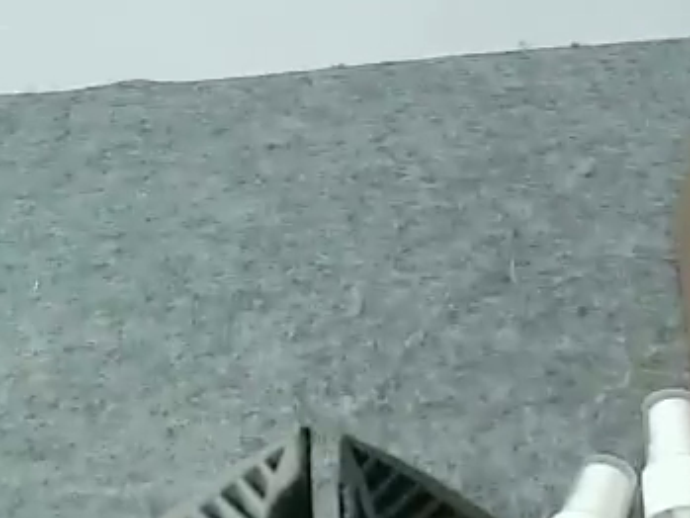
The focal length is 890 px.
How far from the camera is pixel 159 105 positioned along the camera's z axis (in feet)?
1.542

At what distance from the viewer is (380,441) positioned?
0.290 m

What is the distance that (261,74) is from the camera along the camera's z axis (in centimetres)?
48.9

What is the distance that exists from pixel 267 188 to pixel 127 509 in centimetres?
17.2

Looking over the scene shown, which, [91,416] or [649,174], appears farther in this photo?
[649,174]

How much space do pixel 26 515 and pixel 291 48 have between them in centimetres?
28.6

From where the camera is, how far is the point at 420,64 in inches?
19.08

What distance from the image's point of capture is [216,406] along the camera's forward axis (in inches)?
12.16

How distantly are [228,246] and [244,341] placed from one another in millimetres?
58

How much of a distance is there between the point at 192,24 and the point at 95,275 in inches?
6.54

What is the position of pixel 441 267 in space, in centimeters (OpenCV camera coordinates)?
(3.9, 0.4, 35.4)

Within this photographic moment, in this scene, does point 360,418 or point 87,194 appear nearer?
point 360,418

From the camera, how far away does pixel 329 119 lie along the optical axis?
0.448m

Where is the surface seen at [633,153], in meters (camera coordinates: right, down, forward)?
(0.132, -0.049, 0.404)

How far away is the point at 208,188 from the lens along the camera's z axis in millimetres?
411

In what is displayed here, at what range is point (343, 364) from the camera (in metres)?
0.318

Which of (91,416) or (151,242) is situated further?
(151,242)

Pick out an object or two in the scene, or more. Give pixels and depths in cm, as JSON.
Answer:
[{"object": "spray tops", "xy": [681, 485], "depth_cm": 24.1}]
